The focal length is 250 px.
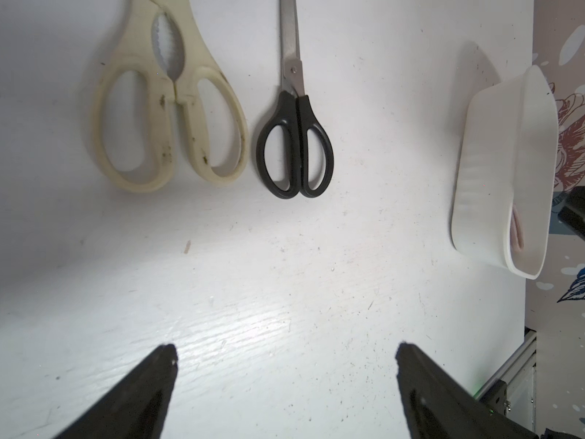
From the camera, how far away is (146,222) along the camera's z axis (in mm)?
139

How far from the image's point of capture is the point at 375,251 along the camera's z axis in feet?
0.830

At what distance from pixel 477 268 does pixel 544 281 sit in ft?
1.102

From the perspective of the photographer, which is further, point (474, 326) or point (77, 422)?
point (474, 326)

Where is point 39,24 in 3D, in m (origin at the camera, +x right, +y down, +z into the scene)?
(-0.118, -0.085, 0.110)

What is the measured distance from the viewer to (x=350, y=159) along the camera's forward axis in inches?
8.92

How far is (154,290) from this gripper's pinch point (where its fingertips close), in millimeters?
93

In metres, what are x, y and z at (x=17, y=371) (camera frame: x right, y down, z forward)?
(-0.128, 0.066, 0.113)

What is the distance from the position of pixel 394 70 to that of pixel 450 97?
0.123 meters

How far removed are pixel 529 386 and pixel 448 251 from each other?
51.8cm

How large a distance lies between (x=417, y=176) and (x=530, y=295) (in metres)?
0.555

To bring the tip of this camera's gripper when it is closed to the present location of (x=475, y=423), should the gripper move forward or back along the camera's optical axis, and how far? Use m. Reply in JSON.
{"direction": "back", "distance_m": 0.034}

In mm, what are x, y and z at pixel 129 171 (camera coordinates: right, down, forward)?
(-89, -25, 133)

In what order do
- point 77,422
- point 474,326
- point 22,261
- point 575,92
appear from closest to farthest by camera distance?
point 77,422 < point 22,261 < point 474,326 < point 575,92

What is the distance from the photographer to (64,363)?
122 mm

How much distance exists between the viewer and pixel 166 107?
0.131 m

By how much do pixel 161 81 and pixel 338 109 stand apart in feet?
0.464

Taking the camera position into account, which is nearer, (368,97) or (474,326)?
(368,97)

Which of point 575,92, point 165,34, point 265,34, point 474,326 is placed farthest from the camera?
point 575,92

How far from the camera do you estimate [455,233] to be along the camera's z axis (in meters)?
0.332

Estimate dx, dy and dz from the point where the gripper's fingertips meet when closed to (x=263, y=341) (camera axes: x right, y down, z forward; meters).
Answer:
(-0.020, 0.037, 0.090)

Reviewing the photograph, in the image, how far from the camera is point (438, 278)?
329 mm

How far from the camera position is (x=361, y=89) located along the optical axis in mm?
230

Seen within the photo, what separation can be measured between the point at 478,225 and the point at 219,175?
308 mm

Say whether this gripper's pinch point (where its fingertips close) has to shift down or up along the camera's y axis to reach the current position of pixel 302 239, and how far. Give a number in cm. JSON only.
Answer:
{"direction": "up", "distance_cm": 3.4}

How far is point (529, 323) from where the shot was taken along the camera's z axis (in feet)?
1.969

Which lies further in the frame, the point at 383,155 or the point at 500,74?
the point at 500,74
